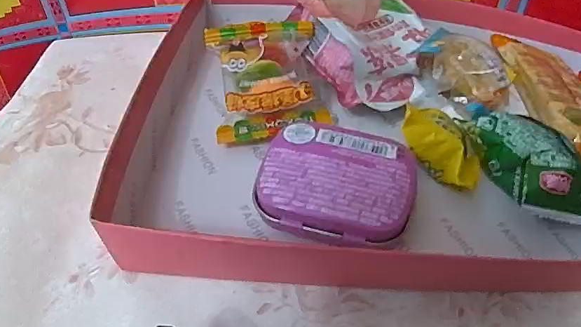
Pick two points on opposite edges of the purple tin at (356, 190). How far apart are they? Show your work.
Real size ≈ 5.8 cm
Edge pixels: (259, 168), (414, 203)
Size in the image = √((414 − 259)² + (203 − 168)²) = 159 px
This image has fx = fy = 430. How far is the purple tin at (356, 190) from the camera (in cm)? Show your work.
Depth = focal length × real size / size in the image = 430 × 5.8 / 159 = 15.7 cm
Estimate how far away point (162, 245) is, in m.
0.128
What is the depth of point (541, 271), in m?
0.130
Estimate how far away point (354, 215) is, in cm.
14.5
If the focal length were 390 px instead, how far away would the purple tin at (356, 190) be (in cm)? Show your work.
Depth = focal length × real size / size in the image = 390 × 5.8 / 159 = 14.2 cm
